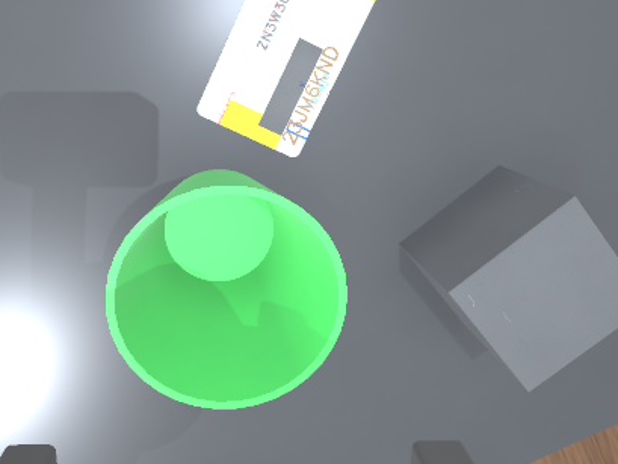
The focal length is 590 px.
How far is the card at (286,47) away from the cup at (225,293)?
0.120 metres
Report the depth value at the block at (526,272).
0.256 metres
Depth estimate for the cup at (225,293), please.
0.285 metres
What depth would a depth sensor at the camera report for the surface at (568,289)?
0.262 metres
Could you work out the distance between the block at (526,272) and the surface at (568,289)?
0.021 metres
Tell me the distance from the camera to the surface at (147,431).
0.319 metres
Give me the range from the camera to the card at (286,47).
0.270 metres
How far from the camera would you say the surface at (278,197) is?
0.199 metres
